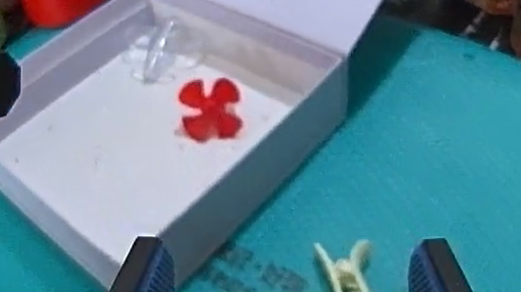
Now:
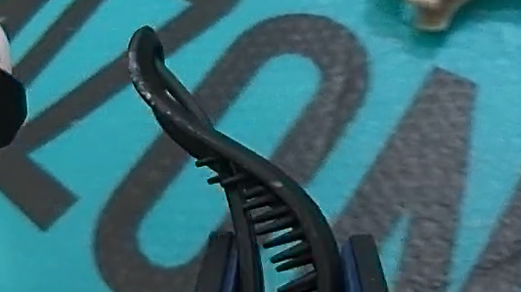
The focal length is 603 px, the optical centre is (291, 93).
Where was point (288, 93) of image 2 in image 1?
out of view
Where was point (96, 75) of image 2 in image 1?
out of view
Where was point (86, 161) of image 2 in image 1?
out of view
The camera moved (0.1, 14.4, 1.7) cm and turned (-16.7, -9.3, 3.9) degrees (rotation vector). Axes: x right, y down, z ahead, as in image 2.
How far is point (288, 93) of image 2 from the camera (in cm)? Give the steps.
In image 1: out of view, so can't triangulate
Depth ≈ 29.3 cm
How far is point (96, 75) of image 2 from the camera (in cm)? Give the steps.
In image 1: out of view, so can't triangulate
Depth ≈ 32.7 cm
